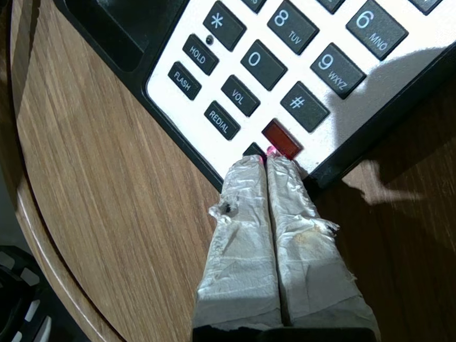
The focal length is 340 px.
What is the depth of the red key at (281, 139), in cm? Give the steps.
Real size ~ 1.5 cm
Endpoints: (267, 125), (296, 154)
Size in the image = sqrt((296 - 267)**2 + (154 - 125)**2) = 41 px
Distance = focal length * real size / size in the image = 340 * 1.5 / 41 = 12.4 cm
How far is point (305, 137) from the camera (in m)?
0.113
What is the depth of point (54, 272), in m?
0.239
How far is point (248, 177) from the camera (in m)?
0.108
